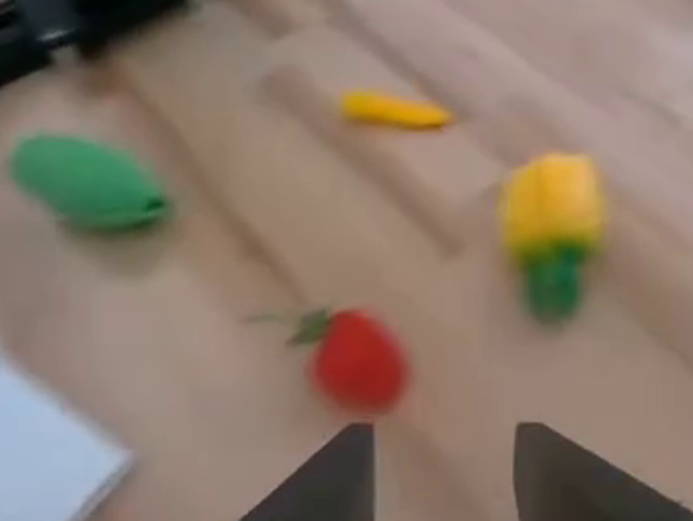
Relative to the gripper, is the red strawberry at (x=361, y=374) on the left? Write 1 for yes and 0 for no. 1
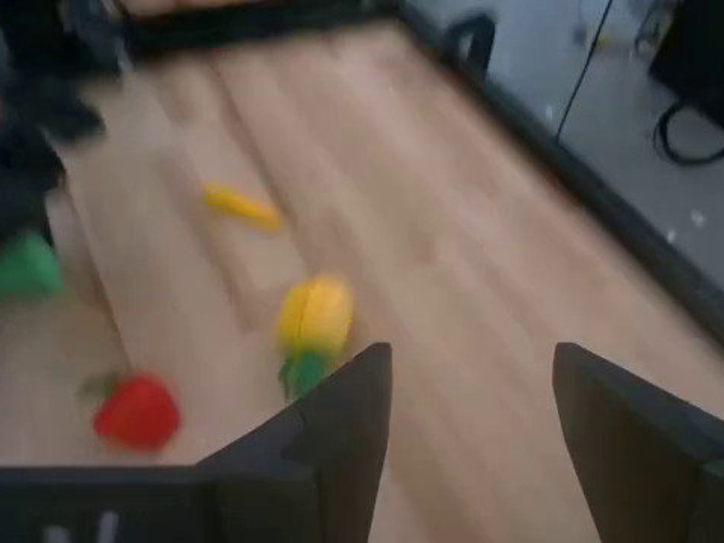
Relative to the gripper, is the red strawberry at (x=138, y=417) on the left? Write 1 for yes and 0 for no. 1
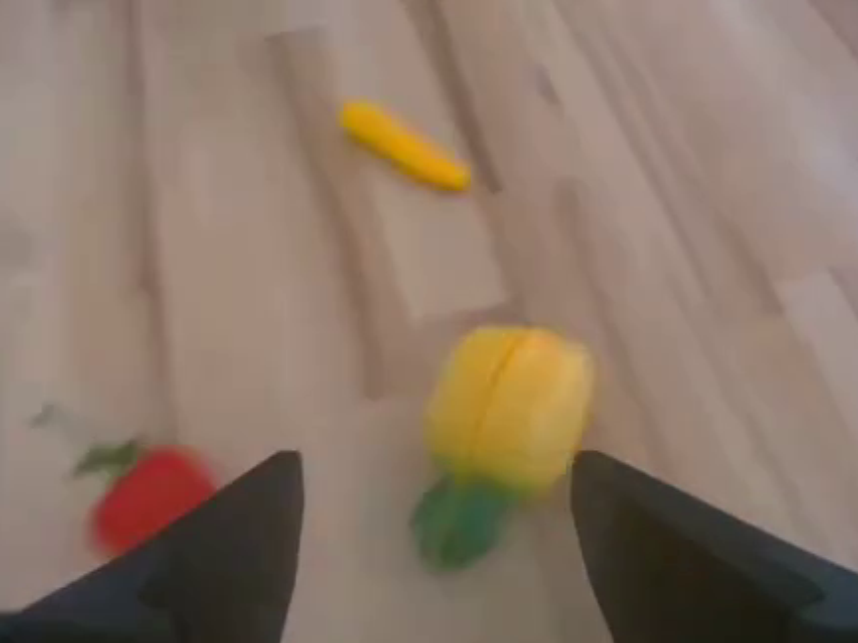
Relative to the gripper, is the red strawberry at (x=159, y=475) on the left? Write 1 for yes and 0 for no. 1
